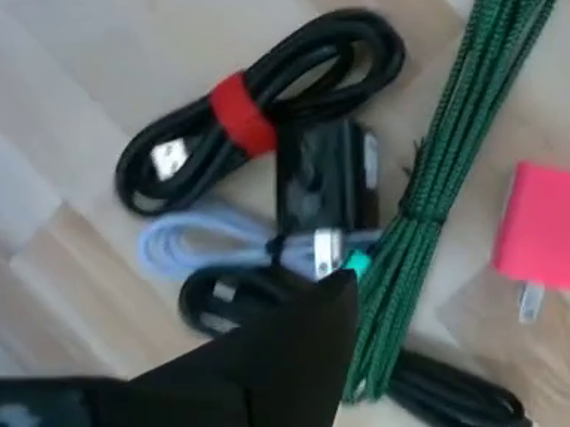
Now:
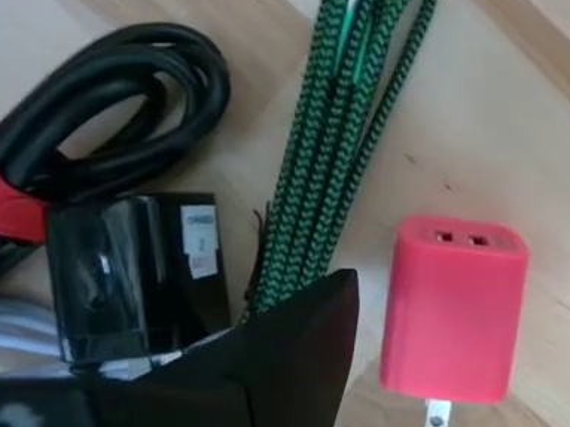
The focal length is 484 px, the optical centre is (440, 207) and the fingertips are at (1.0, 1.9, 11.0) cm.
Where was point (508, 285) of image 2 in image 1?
out of view
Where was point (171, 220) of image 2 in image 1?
[359, 143]
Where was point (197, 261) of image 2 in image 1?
[370, 174]
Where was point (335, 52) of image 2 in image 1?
[486, 33]
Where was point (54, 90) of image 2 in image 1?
[292, 47]
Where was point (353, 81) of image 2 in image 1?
[494, 55]
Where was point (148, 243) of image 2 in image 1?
[343, 156]
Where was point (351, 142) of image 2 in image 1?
[491, 96]
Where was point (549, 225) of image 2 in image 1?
out of view
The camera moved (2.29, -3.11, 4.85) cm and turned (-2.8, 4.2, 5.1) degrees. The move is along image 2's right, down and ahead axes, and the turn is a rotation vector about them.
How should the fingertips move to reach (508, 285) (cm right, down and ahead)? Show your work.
Same point in image 1: out of view, so can't triangulate
Depth ≈ 11.3 cm
Right of the camera = (x - centre x) * depth / focal length = (508 - 440) * 11.3 / 484 = 1.6 cm
Down from the camera = (y - centre y) * depth / focal length = (285 - 207) * 11.3 / 484 = 1.8 cm
Offset = (right, down, depth) - fingertips = (1.6, 1.8, 11.3) - (1.0, 1.9, 11.0) = (0.6, -0.1, 0.3) cm
Between the fingers? yes
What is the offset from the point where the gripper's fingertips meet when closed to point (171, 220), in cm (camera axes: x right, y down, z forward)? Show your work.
Same point in image 1: (359, 143)
Lens distortion: small
Corrected for the turn = (359, 143) rotated by (2.8, -4.2, -5.1) degrees = (315, 127)
Parallax in x = 315 - 171 = 144 px
Pixels from centre = 315 - 440 = -125 px
Depth = (focal length * move right - pixels from centre * move ahead) / parallax = (484 * 2.29 - (-125) * 4.85) / 144 = (1108.36 - (-606.25)) / 144 = 1714.61 / 144 = 11.9 cm
Right of the camera = (x - centre x) * depth / focal length = (171 - 440) * 11.9 / 484 = -6.6 cm
Down from the camera = (y - centre y) * depth / focal length = (220 - 207) * 11.9 / 484 = 0.3 cm
Offset = (right, down, depth) - fingertips = (-6.6, 0.3, 11.9) - (1.0, 1.9, 11.0) = (-7.6, -1.6, 0.9) cm
Between the fingers? no
